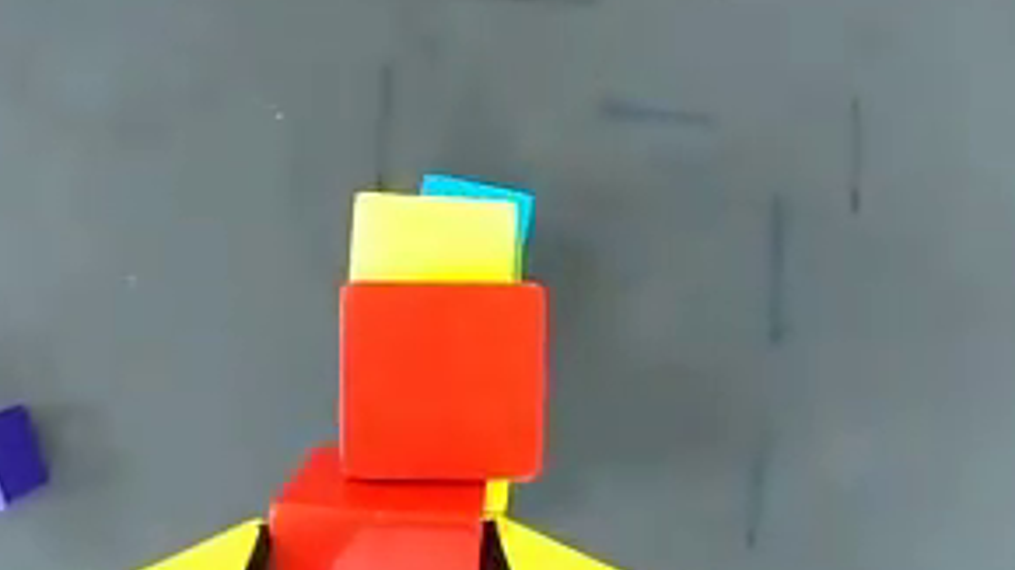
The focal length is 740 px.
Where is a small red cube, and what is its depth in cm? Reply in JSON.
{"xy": [439, 354], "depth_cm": 10.2}
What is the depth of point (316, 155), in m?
0.227
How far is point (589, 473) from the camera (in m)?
0.221
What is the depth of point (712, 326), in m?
0.221
